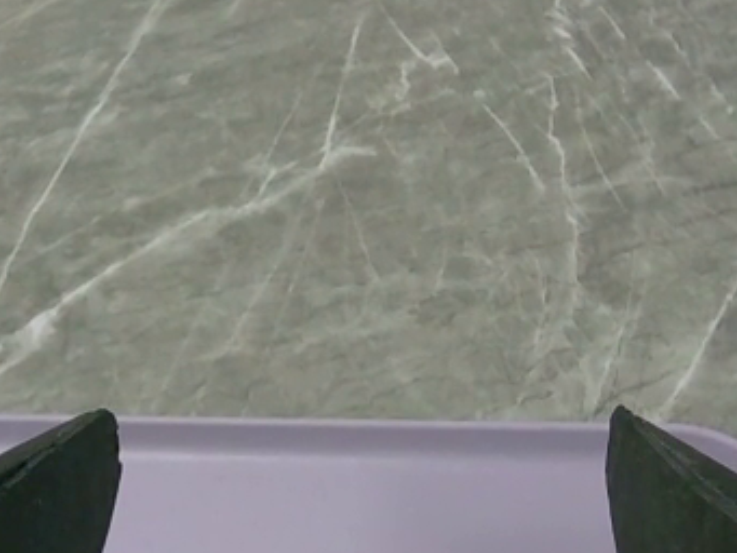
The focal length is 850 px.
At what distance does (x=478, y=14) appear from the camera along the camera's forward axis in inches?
16.10

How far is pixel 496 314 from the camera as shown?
301mm

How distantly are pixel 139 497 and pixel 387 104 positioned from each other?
0.653 ft

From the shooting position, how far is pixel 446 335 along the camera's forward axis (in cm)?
29.7

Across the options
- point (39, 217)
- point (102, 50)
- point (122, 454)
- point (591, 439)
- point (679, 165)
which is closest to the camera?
point (591, 439)

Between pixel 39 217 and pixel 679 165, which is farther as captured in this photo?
pixel 39 217

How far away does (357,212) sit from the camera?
0.340 meters

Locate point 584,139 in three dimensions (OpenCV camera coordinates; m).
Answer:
(0.088, -0.056, 0.349)

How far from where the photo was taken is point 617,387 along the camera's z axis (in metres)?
0.276

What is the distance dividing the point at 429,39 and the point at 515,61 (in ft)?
0.143

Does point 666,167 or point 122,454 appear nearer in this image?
point 122,454

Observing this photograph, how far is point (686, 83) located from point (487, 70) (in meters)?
0.085

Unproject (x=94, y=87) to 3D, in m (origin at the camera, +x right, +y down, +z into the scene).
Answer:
(-0.131, -0.090, 0.414)

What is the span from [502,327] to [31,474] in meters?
0.204

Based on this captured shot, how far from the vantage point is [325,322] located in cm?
30.8

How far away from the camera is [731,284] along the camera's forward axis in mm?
295

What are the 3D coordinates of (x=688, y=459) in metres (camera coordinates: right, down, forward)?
(0.044, 0.025, 0.115)

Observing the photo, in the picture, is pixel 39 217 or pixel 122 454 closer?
pixel 122 454

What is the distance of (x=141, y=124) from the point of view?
1.285 feet

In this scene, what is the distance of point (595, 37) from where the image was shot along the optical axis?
388 mm

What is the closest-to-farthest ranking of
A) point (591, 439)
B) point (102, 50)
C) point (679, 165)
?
point (591, 439) < point (679, 165) < point (102, 50)

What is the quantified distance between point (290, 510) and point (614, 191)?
17.4 centimetres

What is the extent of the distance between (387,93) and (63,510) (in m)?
0.286
